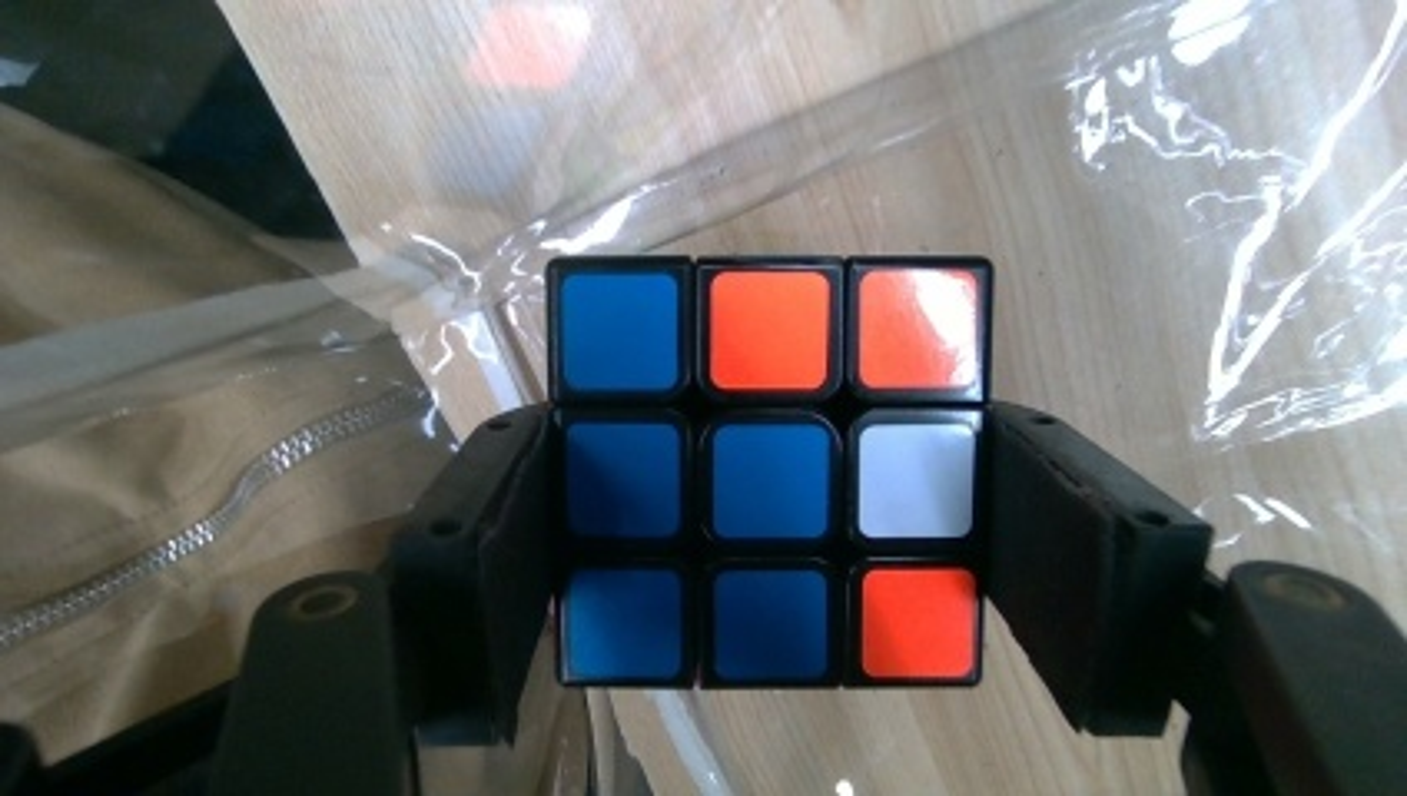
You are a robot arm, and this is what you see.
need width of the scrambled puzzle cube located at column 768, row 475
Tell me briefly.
0.055 metres, roughly.
